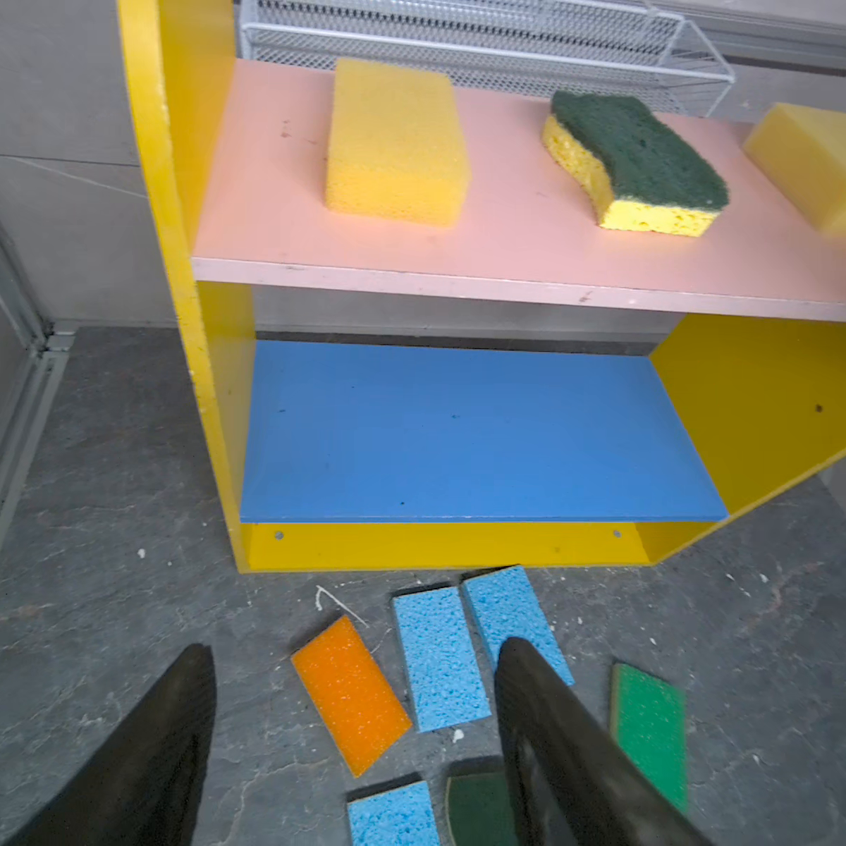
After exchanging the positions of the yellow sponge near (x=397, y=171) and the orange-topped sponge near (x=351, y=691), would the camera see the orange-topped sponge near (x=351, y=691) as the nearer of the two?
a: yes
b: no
a
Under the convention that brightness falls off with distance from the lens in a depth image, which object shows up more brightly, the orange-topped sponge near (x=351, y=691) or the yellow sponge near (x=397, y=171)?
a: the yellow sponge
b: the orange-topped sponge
a
